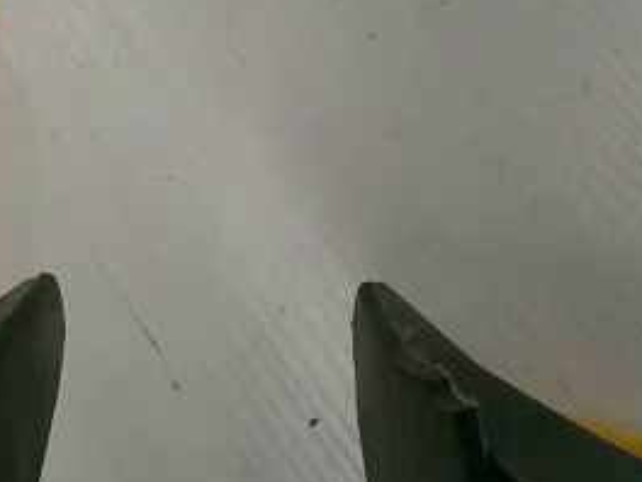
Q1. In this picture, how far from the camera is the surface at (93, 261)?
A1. Roughly 24.7 centimeters.

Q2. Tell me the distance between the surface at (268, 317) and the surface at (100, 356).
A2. Roughly 4.8 centimeters.

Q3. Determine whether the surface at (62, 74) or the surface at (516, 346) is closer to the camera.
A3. The surface at (516, 346).

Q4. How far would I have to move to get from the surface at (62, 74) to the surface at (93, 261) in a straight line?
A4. Roughly 5.2 centimeters.

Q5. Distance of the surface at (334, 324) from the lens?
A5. Roughly 22.5 centimeters.

